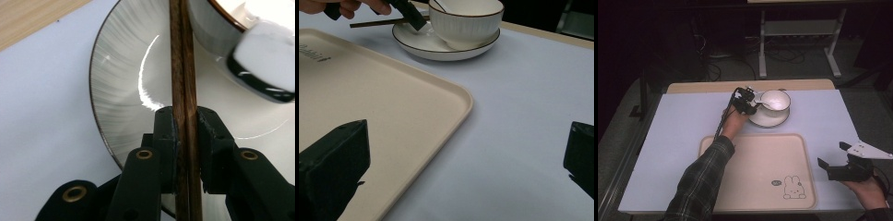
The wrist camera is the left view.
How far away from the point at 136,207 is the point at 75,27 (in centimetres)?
15.9

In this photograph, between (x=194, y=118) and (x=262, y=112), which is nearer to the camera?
(x=194, y=118)

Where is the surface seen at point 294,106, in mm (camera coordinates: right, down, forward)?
(99, -3, 124)

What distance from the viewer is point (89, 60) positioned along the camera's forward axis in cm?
15.5

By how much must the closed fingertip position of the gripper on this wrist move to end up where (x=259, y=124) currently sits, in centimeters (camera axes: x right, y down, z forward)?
(5.3, 0.2, 1.3)

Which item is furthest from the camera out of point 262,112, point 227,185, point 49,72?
point 49,72

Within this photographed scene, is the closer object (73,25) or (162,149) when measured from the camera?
(162,149)

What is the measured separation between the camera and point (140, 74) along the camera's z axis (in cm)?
13.7

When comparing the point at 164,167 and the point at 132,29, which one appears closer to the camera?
the point at 164,167

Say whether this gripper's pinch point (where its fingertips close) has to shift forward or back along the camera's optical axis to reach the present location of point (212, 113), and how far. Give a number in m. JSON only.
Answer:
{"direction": "back", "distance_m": 0.024}

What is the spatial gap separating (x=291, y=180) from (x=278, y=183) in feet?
0.248

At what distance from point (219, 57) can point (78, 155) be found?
104mm

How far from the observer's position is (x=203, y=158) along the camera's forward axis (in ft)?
0.257

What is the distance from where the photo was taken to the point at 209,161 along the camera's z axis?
7.1 centimetres

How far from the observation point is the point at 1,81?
156 millimetres

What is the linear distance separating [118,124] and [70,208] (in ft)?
0.213

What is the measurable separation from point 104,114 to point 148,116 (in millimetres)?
30

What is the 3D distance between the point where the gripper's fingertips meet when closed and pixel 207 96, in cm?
3.4

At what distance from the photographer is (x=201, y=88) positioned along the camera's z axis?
136 mm

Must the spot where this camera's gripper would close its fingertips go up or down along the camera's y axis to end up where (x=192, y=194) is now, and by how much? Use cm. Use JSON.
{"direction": "down", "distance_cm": 2.6}

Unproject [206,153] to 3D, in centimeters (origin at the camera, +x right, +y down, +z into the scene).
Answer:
(2.3, 1.6, 7.4)

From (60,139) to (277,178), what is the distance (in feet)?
0.417

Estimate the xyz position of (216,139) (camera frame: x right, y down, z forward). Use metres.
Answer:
(0.024, 0.010, 0.068)

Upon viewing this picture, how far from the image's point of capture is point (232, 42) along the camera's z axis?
2.89 inches

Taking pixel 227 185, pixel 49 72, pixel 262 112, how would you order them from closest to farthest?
1. pixel 227 185
2. pixel 262 112
3. pixel 49 72

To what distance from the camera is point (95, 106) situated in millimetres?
107

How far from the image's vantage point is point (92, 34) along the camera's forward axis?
0.162 meters
